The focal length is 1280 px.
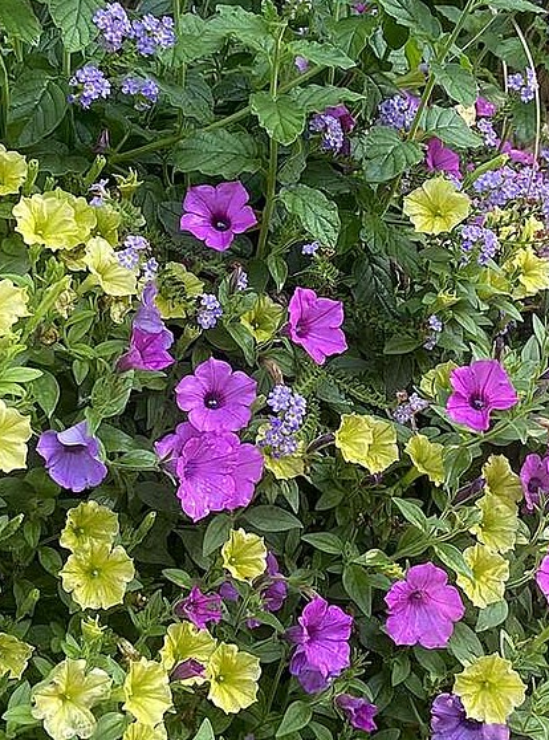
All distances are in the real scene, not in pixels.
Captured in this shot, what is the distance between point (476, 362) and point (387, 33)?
265 millimetres

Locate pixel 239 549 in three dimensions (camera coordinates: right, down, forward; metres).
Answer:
(-0.02, 0.13, 0.89)

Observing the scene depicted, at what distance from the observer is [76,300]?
0.87m

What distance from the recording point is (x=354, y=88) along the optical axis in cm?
108

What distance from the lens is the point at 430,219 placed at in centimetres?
103

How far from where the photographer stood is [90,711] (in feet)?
2.53

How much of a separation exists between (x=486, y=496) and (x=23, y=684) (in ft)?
1.26

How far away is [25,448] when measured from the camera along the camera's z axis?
77 cm

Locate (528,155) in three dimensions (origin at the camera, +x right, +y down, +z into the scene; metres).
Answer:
(0.24, -0.21, 1.26)

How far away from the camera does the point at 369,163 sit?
977mm

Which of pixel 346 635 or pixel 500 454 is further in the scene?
pixel 500 454

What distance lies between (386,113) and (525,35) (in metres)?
0.51

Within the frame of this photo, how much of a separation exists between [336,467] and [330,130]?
262 millimetres

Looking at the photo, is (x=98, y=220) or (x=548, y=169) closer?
(x=98, y=220)

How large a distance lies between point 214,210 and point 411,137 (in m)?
0.18

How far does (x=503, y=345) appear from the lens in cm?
112

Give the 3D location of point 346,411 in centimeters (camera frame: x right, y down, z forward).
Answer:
(6, 3, 100)

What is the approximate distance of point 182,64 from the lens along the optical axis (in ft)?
3.13

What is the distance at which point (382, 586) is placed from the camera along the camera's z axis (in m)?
0.94

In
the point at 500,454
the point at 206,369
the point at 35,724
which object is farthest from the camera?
the point at 500,454

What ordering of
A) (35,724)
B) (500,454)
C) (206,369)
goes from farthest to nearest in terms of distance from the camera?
(500,454)
(206,369)
(35,724)

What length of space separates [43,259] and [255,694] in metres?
0.34
